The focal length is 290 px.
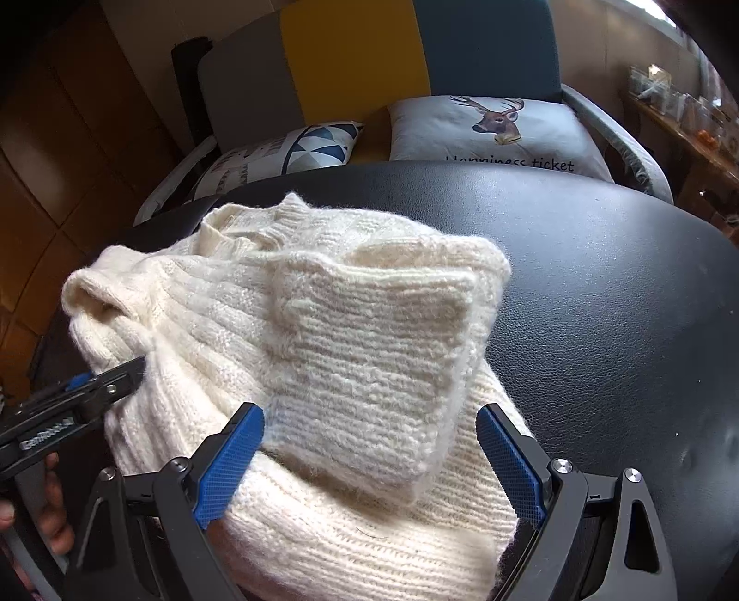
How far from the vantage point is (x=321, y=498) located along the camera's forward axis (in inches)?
3.91

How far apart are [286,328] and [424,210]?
0.17 m

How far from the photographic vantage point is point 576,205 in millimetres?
207

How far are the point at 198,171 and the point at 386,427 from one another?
1051 mm

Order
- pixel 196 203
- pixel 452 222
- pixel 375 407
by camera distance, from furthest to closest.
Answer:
pixel 196 203
pixel 452 222
pixel 375 407

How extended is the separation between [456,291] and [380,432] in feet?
0.20

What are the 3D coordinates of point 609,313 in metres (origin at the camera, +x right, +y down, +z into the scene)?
(0.173, -0.006, 0.152)

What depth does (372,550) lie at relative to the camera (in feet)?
0.28

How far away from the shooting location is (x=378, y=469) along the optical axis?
97 mm

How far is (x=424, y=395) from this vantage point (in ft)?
0.33

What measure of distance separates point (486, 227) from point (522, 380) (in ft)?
0.43

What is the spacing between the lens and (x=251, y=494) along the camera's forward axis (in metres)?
0.09

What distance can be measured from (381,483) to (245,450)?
0.05m

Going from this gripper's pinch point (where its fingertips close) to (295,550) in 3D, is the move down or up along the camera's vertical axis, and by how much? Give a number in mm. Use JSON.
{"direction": "down", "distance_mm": 51}

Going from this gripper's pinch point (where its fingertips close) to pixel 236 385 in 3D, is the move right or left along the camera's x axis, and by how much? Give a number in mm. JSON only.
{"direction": "left", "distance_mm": 69}

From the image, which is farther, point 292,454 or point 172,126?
point 172,126

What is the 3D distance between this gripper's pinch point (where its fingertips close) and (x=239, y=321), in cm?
8.7

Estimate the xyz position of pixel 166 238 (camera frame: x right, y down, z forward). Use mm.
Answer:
(-326, -134, 359)

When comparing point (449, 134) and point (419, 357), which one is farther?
point (449, 134)

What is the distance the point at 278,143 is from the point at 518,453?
0.82 metres

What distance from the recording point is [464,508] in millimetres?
100

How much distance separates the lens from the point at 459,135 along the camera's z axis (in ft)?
1.53

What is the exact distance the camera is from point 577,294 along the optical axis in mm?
166

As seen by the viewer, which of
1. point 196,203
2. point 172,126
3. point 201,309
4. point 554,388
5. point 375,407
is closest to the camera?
point 375,407

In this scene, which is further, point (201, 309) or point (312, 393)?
point (201, 309)

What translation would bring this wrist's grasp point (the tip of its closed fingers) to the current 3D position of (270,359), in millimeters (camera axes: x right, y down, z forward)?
(-49, -18, 4)

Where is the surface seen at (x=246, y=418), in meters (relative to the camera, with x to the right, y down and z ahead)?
(-0.046, 0.036, 0.096)
